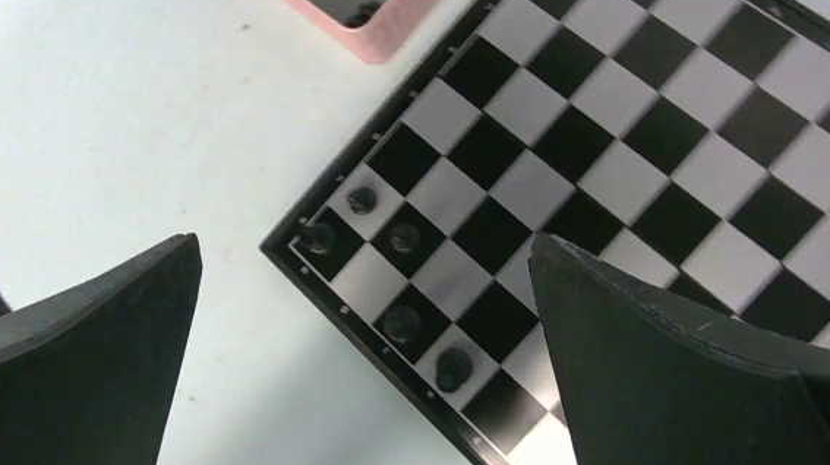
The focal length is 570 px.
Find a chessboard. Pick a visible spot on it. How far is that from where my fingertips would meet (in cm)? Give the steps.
Where the fingertips would meet: at (363, 246), depth ≈ 14.9 cm
Chessboard: at (622, 101), depth ≈ 29.6 cm
Forward = object depth - fingertip depth = 29.6 - 14.9 = 14.7 cm
Right of the fingertips ≈ 13.3 cm
Down from the fingertips ≈ -5.9 cm
Total distance = sqrt(forward^2 + right^2 + down^2) = sqrt(14.7^2 + 13.3^2 + (-5.9)^2) = 20.7 cm
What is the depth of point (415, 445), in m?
0.310
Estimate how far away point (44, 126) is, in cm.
39.8
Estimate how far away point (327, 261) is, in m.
0.320
